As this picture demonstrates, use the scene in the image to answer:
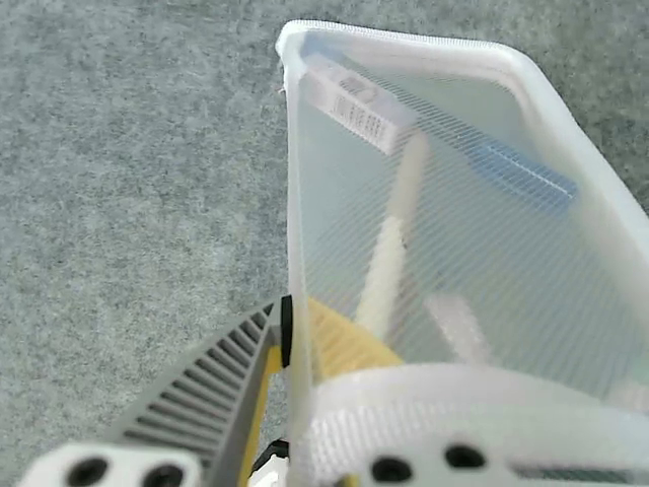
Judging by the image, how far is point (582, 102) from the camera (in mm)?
204

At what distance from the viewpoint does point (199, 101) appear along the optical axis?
0.674 ft

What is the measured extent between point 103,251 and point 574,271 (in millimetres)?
186

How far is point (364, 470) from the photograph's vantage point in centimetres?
6.2

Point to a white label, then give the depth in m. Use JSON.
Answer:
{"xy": [349, 102], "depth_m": 0.173}

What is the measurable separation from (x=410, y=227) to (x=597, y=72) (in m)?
0.117

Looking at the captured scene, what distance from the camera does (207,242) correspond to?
208mm

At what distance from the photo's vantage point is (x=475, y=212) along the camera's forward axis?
17.3 centimetres

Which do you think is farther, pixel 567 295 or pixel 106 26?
pixel 106 26

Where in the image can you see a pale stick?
(390,244)

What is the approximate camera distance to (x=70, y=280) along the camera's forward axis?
0.631 feet

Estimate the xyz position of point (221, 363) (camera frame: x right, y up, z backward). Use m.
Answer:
(-0.018, -0.024, -0.088)

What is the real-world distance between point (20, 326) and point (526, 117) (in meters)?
0.221

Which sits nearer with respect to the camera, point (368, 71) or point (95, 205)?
point (368, 71)

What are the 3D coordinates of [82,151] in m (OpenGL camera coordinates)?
(-0.106, 0.040, -0.212)

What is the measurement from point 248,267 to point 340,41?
102mm

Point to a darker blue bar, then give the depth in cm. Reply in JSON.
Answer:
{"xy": [521, 174], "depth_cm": 17.7}

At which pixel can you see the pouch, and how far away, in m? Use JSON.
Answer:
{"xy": [456, 202], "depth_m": 0.173}

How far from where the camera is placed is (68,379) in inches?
7.61

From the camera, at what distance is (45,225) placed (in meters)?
0.198

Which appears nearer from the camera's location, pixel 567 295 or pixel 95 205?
pixel 567 295
